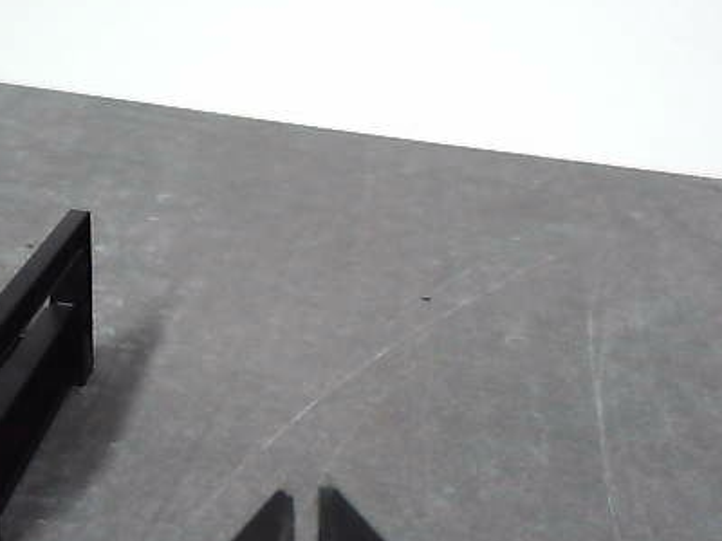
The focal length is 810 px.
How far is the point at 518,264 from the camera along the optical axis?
1.733ft

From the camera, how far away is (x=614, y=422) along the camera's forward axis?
1.269ft

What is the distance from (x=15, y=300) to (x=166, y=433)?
9.6cm

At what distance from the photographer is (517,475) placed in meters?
0.340

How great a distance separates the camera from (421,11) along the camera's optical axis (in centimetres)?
68.7

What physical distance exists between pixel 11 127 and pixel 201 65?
17.2 centimetres

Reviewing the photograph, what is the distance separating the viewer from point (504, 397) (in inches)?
15.31

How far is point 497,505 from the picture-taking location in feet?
1.052

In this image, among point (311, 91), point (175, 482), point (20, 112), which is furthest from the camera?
point (311, 91)

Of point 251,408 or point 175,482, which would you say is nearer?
point 175,482

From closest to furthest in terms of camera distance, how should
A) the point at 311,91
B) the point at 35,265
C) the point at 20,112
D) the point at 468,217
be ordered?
the point at 35,265, the point at 468,217, the point at 20,112, the point at 311,91

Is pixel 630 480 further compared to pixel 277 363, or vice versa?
pixel 277 363

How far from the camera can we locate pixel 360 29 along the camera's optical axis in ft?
2.272

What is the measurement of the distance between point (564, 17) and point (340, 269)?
34.2cm

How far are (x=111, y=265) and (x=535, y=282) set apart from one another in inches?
9.95

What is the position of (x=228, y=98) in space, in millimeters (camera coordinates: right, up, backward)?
(-116, 150, -715)

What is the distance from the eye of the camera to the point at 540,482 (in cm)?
33.8

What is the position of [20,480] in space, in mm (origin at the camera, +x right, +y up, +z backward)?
(-125, -77, -289)

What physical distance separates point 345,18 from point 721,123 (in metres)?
0.334

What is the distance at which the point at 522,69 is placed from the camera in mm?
711

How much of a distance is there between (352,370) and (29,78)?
1.562 ft

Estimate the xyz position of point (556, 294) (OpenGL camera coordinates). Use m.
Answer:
(0.117, -0.015, -0.496)

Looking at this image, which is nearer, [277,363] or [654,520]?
[654,520]
